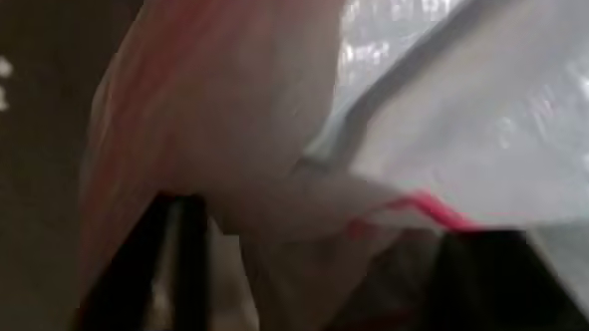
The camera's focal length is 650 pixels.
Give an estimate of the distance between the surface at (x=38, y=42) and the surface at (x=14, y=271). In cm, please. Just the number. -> 13.3
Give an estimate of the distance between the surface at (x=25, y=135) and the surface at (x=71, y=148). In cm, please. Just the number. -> 2.7
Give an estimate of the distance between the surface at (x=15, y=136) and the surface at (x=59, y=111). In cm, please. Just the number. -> 2.9
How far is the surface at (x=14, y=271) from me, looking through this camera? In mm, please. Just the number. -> 364
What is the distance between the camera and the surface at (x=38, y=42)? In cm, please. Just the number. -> 35.7
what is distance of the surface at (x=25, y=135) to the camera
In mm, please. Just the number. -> 360
